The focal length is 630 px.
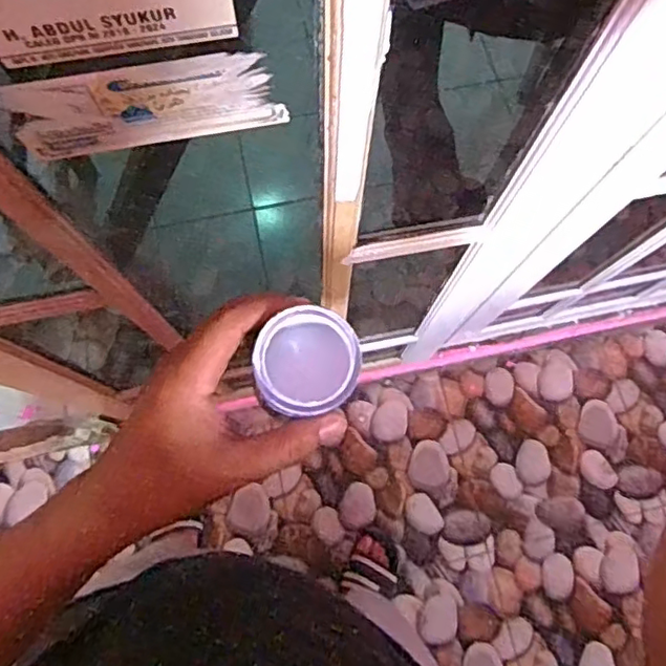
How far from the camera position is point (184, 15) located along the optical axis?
255mm

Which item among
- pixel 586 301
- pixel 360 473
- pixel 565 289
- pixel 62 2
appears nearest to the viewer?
pixel 62 2

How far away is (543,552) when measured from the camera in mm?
1428

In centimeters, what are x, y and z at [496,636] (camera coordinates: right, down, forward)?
(33.8, 60.2, 139.6)

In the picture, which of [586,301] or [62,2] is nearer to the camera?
[62,2]

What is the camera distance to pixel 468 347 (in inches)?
53.54

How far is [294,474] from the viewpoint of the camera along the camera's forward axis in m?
1.451

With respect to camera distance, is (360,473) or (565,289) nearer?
(565,289)

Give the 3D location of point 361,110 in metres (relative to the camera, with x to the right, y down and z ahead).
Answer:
(0.017, -0.129, 0.341)

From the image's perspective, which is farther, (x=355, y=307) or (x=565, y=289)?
(x=355, y=307)

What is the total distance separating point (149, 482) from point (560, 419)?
1.322 m

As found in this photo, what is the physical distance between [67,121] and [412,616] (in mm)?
1339

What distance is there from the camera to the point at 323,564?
1442 millimetres

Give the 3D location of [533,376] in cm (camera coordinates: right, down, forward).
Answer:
(48.3, 8.8, 152.9)

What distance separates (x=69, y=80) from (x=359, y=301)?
1.207 metres

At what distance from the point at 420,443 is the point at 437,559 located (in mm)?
238

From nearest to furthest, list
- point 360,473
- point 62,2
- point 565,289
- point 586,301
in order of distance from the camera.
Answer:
point 62,2
point 565,289
point 586,301
point 360,473

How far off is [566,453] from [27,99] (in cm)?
142.4

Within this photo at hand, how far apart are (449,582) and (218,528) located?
506mm

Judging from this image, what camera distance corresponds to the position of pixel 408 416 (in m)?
1.478

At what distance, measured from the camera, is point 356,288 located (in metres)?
1.470

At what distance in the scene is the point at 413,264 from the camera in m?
1.445

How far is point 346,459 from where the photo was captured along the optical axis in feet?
4.808
